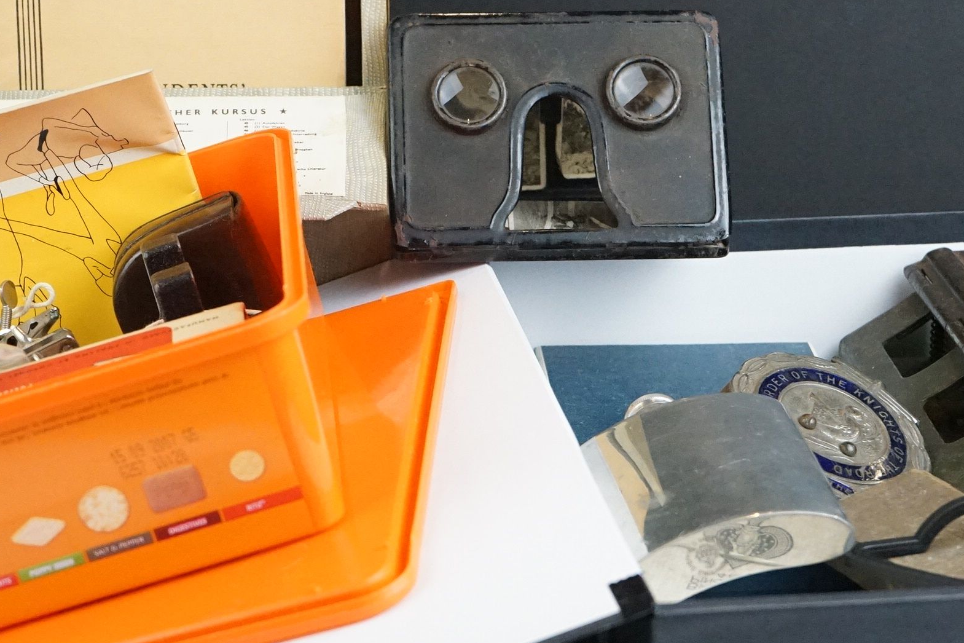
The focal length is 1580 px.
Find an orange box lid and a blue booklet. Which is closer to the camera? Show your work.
Orange box lid: at (175, 609), depth ≈ 44.0 cm
Blue booklet: at (641, 374), depth ≈ 64.8 cm
Depths: 44.0 < 64.8
Closer: orange box lid
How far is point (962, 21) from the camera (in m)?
0.836
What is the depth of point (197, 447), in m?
0.435
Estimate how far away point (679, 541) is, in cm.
47.1
